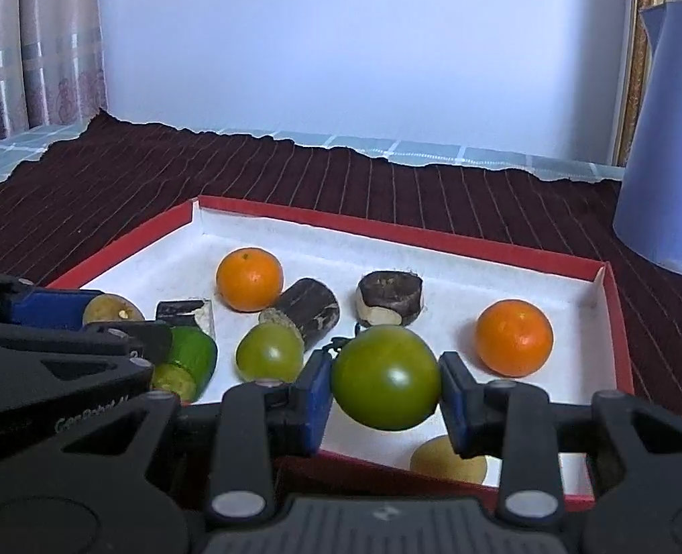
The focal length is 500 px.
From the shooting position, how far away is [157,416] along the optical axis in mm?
82

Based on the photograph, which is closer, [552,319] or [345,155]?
[552,319]

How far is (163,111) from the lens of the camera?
3.678 feet

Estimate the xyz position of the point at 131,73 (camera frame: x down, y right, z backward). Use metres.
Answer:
(-0.501, -0.542, -1.112)

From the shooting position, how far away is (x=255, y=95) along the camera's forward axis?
100.1cm

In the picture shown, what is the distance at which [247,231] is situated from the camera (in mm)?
385

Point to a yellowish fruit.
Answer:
[448,461]

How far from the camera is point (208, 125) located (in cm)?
108.2

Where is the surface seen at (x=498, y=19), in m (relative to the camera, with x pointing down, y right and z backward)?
(-0.437, 0.263, -0.739)

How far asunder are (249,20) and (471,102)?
490mm

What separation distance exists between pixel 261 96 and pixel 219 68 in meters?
0.124

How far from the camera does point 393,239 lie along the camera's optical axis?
1.130ft

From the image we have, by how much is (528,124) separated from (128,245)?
2.350 feet

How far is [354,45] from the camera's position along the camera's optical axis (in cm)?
86.9

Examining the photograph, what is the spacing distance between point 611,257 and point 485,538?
15.20 inches

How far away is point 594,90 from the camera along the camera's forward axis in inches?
28.55

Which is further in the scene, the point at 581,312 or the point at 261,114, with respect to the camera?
the point at 261,114

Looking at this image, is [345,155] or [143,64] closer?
[345,155]

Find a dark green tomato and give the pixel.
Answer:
(386, 377)
